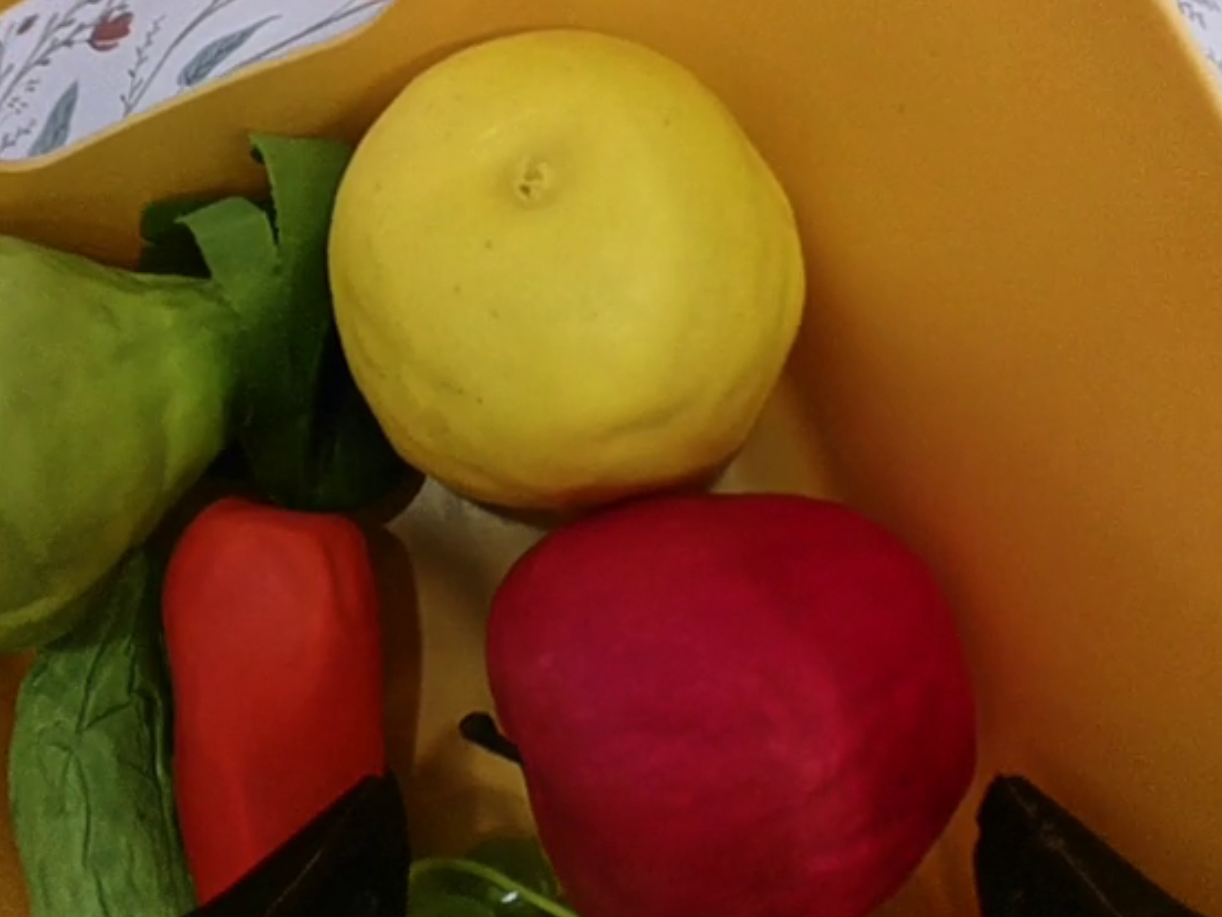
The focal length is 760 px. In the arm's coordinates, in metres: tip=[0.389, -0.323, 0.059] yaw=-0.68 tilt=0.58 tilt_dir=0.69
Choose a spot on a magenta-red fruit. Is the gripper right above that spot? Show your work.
Magenta-red fruit: at (731, 687)
Where the gripper would land: (691, 822)
Gap right in the picture ≈ 0.002 m
Gap up in the picture ≈ 0.023 m
Picture right, in the arm's axes = (cos(yaw), sin(yaw)) = (cos(-0.68), sin(-0.68)) = (0.778, -0.629)
Picture up, in the arm's axes = (-sin(yaw), cos(yaw)) = (0.629, 0.778)
Move = gap right × picture right + gap up × picture up = 0.002 × (0.778, -0.629) + 0.023 × (0.629, 0.778) = (0.016, 0.017) m
Goal = tip + move = (0.389, -0.323) + (0.016, 0.017) = (0.405, -0.306) m
Length of the move = √(0.016² + 0.017²) = 0.023 m
Lined up (within 0.02 m)? 0.023 ≥ 0.02, so no
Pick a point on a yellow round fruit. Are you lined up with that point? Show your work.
Yellow round fruit: at (570, 260)
Where the gripper would land: (691, 822)
Gap right in the picture ≈ -0.016 m
Gap up in the picture ≈ 0.072 m
Picture right, in the arm's axes = (cos(yaw), sin(yaw)) = (cos(-0.68), sin(-0.68)) = (0.778, -0.629)
Picture up, in the arm's axes = (-sin(yaw), cos(yaw)) = (0.629, 0.778)
Move = gap right × picture right + gap up × picture up = -0.016 × (0.778, -0.629) + 0.072 × (0.629, 0.778) = (0.033, 0.066) m
Goal = tip + move = (0.389, -0.323) + (0.033, 0.066) = (0.422, -0.257) m
Length of the move = √(0.033² + 0.066²) = 0.074 m
Lined up (within 0.02 m)? 0.074 ≥ 0.02, so no
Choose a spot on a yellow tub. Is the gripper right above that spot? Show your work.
Yellow tub: at (1061, 371)
Where the gripper would land: (691, 822)
Gap right in the picture ≈ 0.036 m
Gap up in the picture ≈ 0.056 m
Picture right, in the arm's axes = (cos(yaw), sin(yaw)) = (cos(-0.68), sin(-0.68)) = (0.778, -0.629)
Picture up, in the arm's axes = (-sin(yaw), cos(yaw)) = (0.629, 0.778)
Move = gap right × picture right + gap up × picture up = 0.036 × (0.778, -0.629) + 0.056 × (0.629, 0.778) = (0.063, 0.021) m
Goal = tip + move = (0.389, -0.323) + (0.063, 0.021) = (0.452, -0.302) m
Length of the move = √(0.063² + 0.021²) = 0.066 m
Lined up (within 0.02 m)? 0.066 ≥ 0.02, so no
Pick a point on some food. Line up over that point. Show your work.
Food: at (268, 588)
Where the gripper would land: (691, 822)
Gap right in the picture ≈ -0.063 m
Gap up in the picture ≈ 0.030 m
Picture right, in the arm's axes = (cos(yaw), sin(yaw)) = (cos(-0.68), sin(-0.68)) = (0.778, -0.629)
Picture up, in the arm's axes = (-sin(yaw), cos(yaw)) = (0.629, 0.778)
Move = gap right × picture right + gap up × picture up = -0.063 × (0.778, -0.629) + 0.030 × (0.629, 0.778) = (-0.030, 0.063) m
Goal = tip + move = (0.389, -0.323) + (-0.030, 0.063) = (0.359, -0.260) m
Length of the move = √((-0.030)² + 0.063²) = 0.070 m
Lined up to begin with (within 0.02 m)? 0.070 ≥ 0.02, so no
